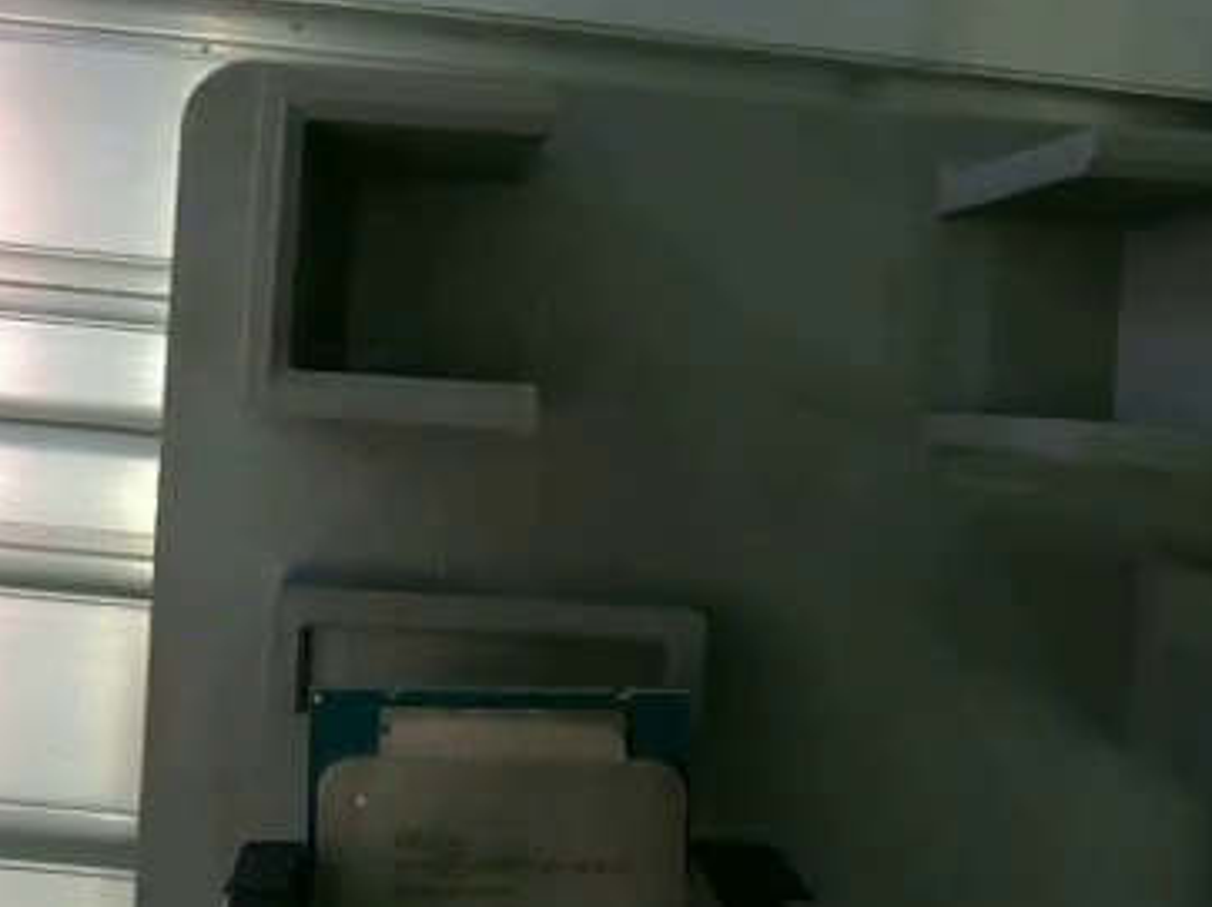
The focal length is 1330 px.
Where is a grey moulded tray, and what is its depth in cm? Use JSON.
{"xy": [1146, 296], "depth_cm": 17.8}
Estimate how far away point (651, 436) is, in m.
0.186
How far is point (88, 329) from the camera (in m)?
0.190
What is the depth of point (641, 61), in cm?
19.2
